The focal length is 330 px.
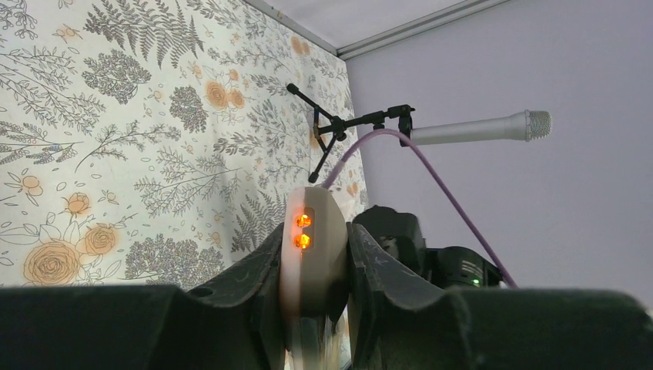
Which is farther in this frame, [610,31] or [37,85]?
[610,31]

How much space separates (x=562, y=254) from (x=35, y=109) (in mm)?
928

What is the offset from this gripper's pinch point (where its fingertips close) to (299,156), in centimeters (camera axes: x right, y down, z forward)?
(-5.4, -8.0, 49.3)

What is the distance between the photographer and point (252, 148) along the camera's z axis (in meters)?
0.527

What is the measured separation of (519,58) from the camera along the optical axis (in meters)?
0.749

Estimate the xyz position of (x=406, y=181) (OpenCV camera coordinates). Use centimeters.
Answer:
(21.1, -1.9, 88.8)

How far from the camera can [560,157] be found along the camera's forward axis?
0.726 meters

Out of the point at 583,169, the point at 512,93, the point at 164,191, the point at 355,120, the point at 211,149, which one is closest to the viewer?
the point at 164,191

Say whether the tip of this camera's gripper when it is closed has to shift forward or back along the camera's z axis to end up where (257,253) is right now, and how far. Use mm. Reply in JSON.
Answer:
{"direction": "back", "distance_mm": 44}

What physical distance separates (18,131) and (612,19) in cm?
97.4

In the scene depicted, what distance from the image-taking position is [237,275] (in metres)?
0.087

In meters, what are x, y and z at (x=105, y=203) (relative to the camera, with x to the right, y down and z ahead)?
(-0.219, 0.015, 0.322)

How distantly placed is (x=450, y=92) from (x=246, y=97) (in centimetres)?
53.1

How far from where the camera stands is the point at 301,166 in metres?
0.644

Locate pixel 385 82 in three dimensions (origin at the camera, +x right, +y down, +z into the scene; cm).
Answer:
(15.5, -28.8, 89.6)

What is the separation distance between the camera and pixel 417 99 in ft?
2.824

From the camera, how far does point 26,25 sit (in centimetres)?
28.9

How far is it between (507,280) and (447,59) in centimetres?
61.5

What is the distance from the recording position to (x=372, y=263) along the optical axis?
95mm

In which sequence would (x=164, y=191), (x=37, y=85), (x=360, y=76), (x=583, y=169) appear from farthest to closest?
(x=360, y=76) > (x=583, y=169) > (x=164, y=191) > (x=37, y=85)

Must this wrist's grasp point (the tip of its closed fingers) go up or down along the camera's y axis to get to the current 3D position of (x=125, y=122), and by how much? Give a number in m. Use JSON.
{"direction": "up", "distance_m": 0.089}

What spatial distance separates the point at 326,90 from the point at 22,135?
0.603 metres

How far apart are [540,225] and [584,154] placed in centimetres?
17.7

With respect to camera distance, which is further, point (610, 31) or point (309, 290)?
point (610, 31)

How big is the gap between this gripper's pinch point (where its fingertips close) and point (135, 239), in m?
0.281

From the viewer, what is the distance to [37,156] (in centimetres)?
28.1

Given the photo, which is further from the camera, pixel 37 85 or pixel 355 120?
pixel 355 120
